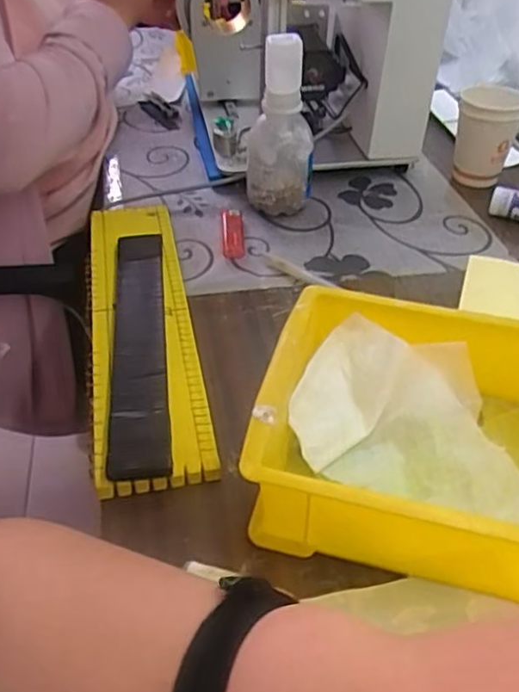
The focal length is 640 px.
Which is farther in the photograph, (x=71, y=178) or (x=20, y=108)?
(x=71, y=178)

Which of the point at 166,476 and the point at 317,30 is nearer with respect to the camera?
the point at 166,476

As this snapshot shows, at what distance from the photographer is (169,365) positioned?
0.486m

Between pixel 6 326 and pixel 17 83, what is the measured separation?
0.287 m

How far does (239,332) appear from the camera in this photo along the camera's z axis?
1.793 feet

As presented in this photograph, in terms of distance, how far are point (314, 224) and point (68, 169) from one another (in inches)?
12.17

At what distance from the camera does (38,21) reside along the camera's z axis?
62.4 cm

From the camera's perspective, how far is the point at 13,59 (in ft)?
1.785

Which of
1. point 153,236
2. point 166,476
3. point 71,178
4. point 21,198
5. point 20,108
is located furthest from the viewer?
point 71,178

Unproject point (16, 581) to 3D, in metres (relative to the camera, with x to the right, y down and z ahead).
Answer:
(-0.104, 0.100, 0.277)

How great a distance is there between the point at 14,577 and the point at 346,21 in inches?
29.36

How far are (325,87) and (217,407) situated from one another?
0.445m

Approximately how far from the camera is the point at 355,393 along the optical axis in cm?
44.5

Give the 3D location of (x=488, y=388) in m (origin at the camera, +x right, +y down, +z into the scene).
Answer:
(0.169, 0.031, 0.474)

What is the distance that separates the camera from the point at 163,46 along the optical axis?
108.2 cm

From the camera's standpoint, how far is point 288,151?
24.41 inches

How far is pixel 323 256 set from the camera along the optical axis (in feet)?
2.028

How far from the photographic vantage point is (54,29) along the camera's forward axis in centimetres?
63.3

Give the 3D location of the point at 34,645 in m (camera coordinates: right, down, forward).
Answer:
(-0.087, 0.116, 0.254)

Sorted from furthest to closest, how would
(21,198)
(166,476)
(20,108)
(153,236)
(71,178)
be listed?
(71,178) > (21,198) > (153,236) > (20,108) > (166,476)

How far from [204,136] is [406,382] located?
0.506 meters

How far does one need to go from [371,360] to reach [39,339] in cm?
44.4
